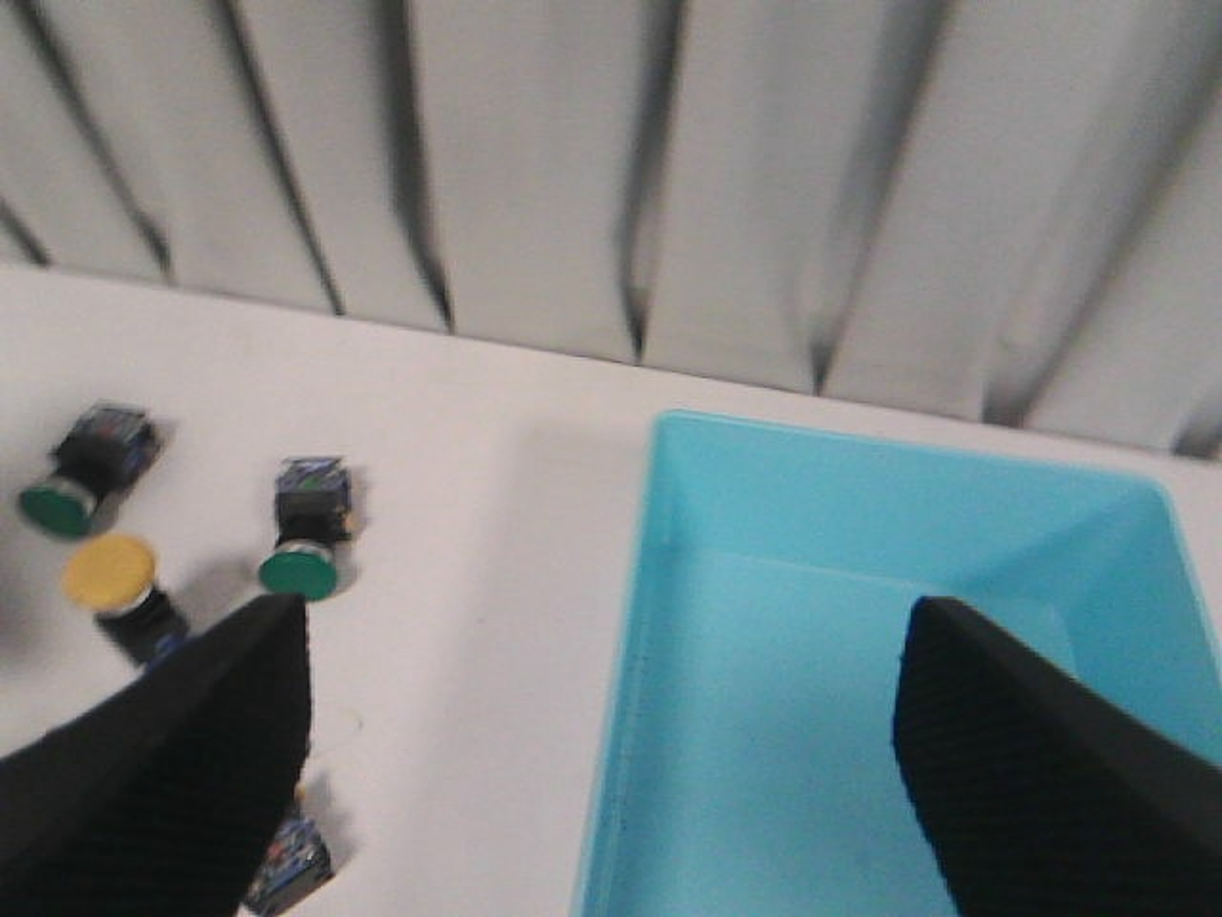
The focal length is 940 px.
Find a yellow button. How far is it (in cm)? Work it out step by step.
Position in the image: (107, 574)
Endpoints: (63, 572), (153, 572)
Size in the image = 153 − 63 = 90 px
Actual size ≈ 3.7 cm
Distance from the camera = focal length × actual size / size in the image = 940 × 3.7 / 90 = 38.6 cm
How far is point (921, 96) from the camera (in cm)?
44.0
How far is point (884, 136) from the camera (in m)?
0.468
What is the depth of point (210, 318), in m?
0.636
